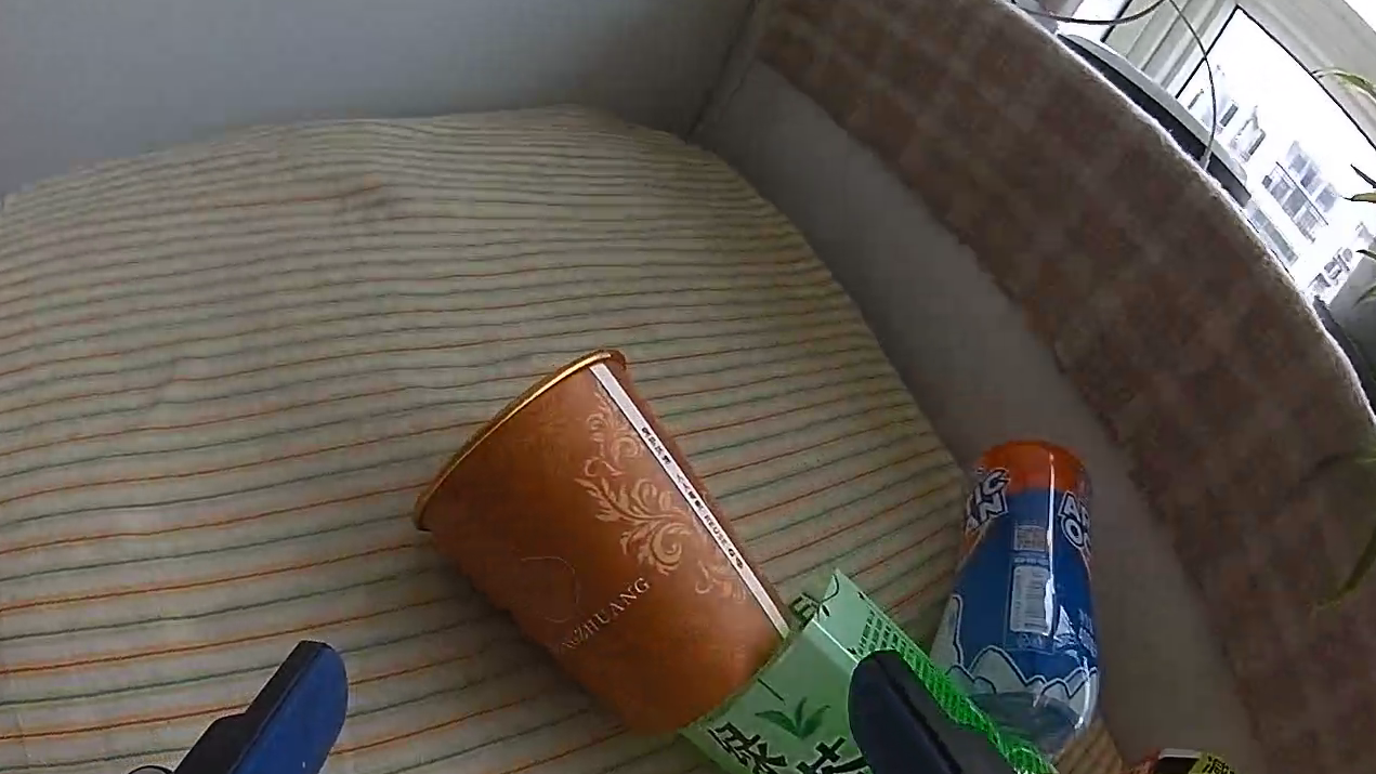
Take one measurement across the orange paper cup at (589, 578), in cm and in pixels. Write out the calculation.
Actual size ≈ 5.6 cm
Endpoints: (528, 636), (695, 479)
Size in the image = √((695 - 528)² + (636 - 479)²) = 229 px
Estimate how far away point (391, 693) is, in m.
0.169
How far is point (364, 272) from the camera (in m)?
0.251
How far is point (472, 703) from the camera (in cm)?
17.6
